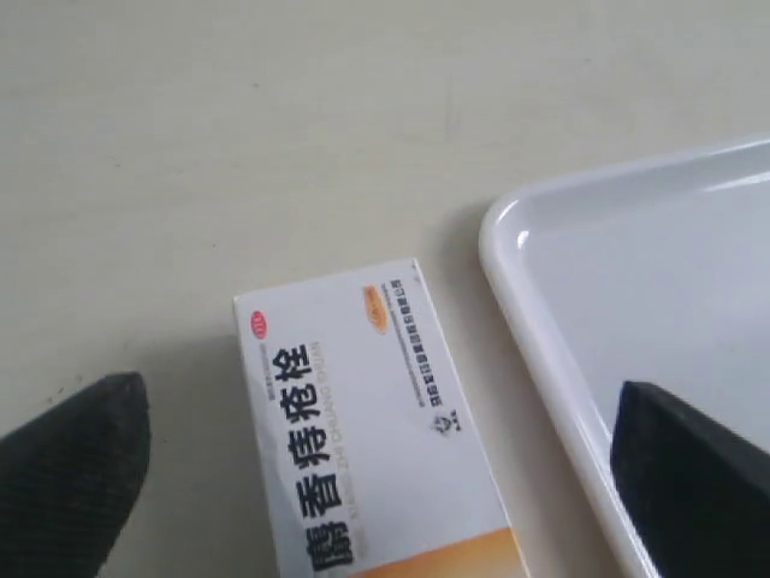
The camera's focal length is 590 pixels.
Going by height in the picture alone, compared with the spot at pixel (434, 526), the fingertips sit higher.
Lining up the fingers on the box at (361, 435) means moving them 7mm to the left and 18mm down.
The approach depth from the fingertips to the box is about 19mm.
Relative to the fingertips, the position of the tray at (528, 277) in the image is higher.
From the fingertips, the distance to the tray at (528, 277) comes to 122mm.
